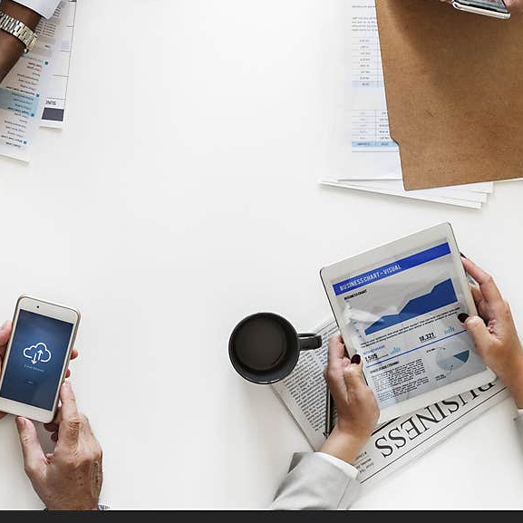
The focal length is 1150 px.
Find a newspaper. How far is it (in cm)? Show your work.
Position in the image: (385, 435)
Edge pixels: (276, 393), (505, 399)
Apparent size = √((505 − 276)² + (399 − 393)²) = 229 px
Actual size ≈ 28.9 cm
Distance from the camera = focal length × actual size / apparent size = 1150 × 28.9 / 229 = 145.1 cm
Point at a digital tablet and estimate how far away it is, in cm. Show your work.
Position in the image: (408, 321)
Edge pixels: (386, 245), (431, 402)
Apparent size = √((431 − 386)² + (402 − 245)²) = 163 px
Actual size ≈ 20.5 cm
Distance from the camera = focal length × actual size / apparent size = 1150 × 20.5 / 163 = 144.6 cm
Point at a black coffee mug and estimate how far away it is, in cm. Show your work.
Position in the image: (267, 347)
Edge pixels: (229, 354), (320, 338)
Apparent size = √((320 − 229)² + (354 − 338)²) = 92 px
Actual size ≈ 11.4 cm
Distance from the camera = focal length × actual size / apparent size = 1150 × 11.4 / 92 = 142.5 cm
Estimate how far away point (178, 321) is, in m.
1.450
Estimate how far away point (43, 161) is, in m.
1.464
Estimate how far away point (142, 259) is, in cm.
145.5
